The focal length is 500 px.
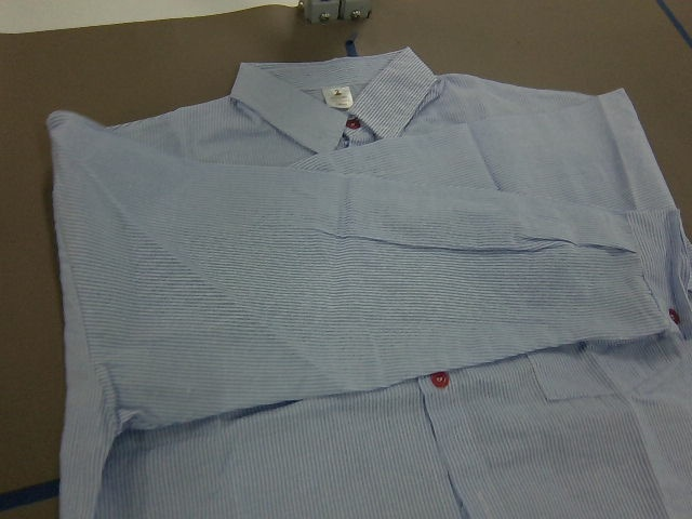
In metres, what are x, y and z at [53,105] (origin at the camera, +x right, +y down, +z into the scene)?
(-0.247, -0.133, 0.423)

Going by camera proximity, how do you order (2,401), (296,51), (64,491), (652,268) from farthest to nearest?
(296,51) > (652,268) > (2,401) > (64,491)

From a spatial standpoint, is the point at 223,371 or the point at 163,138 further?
the point at 163,138

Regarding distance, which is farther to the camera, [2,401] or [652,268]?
[652,268]

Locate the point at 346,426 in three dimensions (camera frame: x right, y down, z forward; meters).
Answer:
(0.000, 0.107, 0.329)

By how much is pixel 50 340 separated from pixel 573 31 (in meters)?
0.584

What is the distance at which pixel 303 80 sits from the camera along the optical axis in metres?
0.469

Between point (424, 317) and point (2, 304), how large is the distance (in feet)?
0.966

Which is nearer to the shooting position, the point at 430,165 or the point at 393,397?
the point at 393,397

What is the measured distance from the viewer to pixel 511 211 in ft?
1.395

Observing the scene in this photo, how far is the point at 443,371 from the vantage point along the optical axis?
352mm

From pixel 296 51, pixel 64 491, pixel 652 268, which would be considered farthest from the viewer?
pixel 296 51

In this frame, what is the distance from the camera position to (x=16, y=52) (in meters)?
0.443

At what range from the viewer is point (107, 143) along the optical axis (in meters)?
0.406

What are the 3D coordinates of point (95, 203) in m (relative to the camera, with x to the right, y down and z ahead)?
(-0.188, -0.044, 0.377)

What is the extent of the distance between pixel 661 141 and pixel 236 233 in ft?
1.376

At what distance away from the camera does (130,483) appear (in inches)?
11.82

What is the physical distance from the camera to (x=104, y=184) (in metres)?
0.389

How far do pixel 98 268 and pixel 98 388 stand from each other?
0.089 m

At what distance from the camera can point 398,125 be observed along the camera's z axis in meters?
0.456

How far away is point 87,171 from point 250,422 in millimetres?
229

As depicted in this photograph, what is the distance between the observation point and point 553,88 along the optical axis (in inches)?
19.96

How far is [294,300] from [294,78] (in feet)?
0.735
